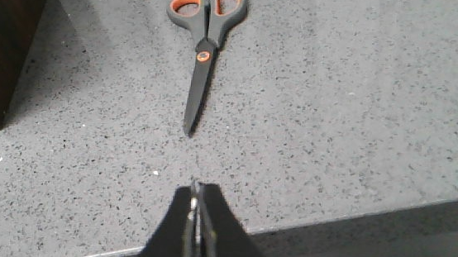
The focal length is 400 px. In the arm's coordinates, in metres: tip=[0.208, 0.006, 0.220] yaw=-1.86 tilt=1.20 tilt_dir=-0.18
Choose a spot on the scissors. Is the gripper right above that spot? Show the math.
Scissors: pixel (208, 24)
Spot straight below the gripper: below the image
Error right in the image ≈ -0.011 m
Error up in the image ≈ 0.260 m
Image right, in the arm's axes = (cos(yaw), sin(yaw)) = (cos(-1.86), sin(-1.86)) = (-0.285, -0.958)
Image up, in the arm's axes = (-sin(yaw), cos(yaw)) = (0.958, -0.285)
Move = error right * image right + error up * image up = -0.011 * (-0.285, -0.958) + 0.260 * (0.958, -0.285) = (0.252, -0.064) m
Target = tip + move = (0.208, 0.006) + (0.252, -0.064) = (0.460, -0.058) m
Distance to move = sqrt(0.252^2 + (-0.064)^2) = 0.260 m
Lined up (within 0.02 m)? 0.260 >= 0.02, so no
